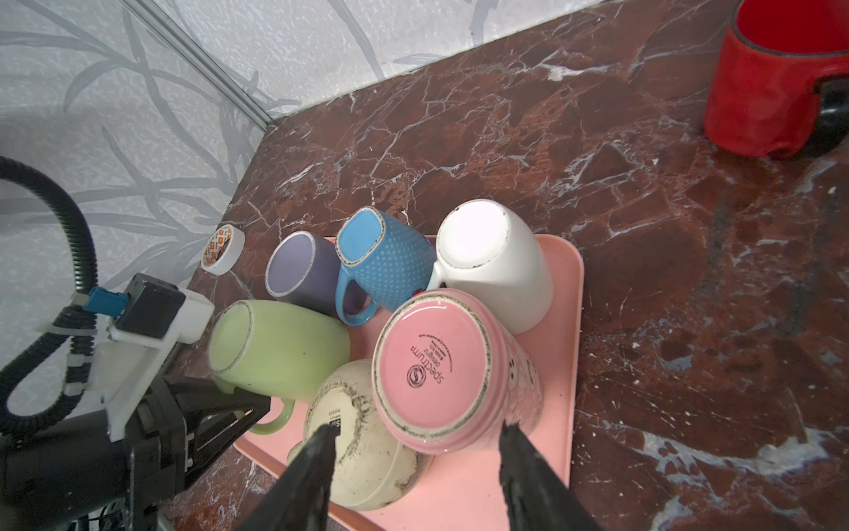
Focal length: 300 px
For a person facing the camera, which one is on their left, the red mug seen at (762, 80) or the purple mug seen at (302, 270)?
the red mug

If image x increased to the left instead, would the x of the red mug seen at (762, 80) minus the x of the blue mug seen at (387, 257) be positive or negative?
negative

